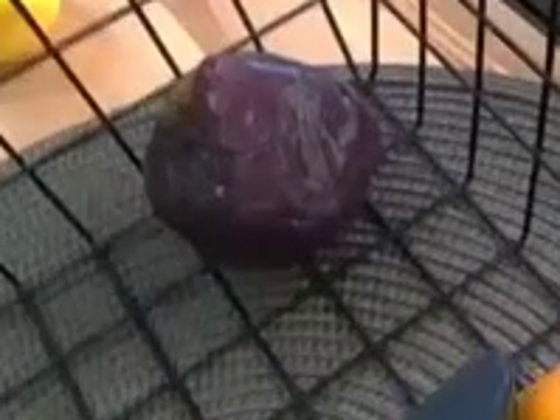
- Say which is more distant from the camera: the surface at column 375, row 331 or the surface at column 401, row 116.
Options: the surface at column 401, row 116 | the surface at column 375, row 331
- the surface at column 401, row 116
- Say which is more distant from the camera: the surface at column 23, row 94 or the surface at column 234, row 229.
Options: the surface at column 23, row 94 | the surface at column 234, row 229
- the surface at column 23, row 94
- the depth at the surface at column 522, row 243?
Options: 27.3 centimeters | 10.1 centimeters | 16.6 centimeters
- 27.3 centimeters
- The surface at column 457, row 232: more than 60 centimeters from the lens or not?
Options: Yes | No
- No
- Estimate the distance from the camera to the surface at column 522, row 300.
Options: 12.4 centimeters | 26.4 centimeters
- 26.4 centimeters
